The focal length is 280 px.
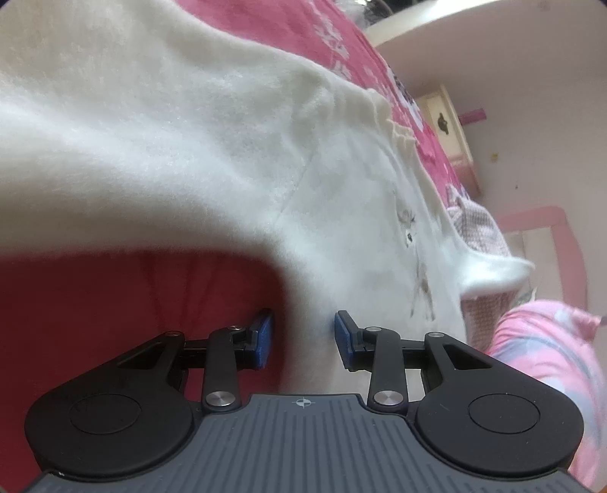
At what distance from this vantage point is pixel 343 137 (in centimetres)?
26.3

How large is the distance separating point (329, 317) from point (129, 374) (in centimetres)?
12.1

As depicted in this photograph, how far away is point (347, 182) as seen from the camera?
0.813 feet

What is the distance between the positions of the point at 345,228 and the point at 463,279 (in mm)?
445

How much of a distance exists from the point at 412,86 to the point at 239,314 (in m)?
1.776

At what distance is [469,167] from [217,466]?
1465 millimetres

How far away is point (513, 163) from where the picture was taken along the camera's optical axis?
1333 millimetres

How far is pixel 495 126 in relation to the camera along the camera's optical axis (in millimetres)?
1426

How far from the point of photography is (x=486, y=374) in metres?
0.065

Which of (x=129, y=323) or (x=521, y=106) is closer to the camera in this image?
(x=129, y=323)

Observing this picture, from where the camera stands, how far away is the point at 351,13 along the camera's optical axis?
1.264 m

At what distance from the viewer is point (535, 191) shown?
1.215m

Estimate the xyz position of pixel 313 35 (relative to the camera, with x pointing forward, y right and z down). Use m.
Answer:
(0.294, 0.011, -0.279)

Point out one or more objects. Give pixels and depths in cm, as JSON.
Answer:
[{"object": "fluffy white sweater", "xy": [228, 144], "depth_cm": 15.2}, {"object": "bed", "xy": [114, 303], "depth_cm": 10.0}]

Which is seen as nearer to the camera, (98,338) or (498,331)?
(98,338)

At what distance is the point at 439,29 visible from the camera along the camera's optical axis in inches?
41.55

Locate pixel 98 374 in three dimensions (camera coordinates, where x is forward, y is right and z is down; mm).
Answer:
(61, -61, 36)

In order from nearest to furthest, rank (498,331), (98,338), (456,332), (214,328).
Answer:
(98,338)
(214,328)
(456,332)
(498,331)
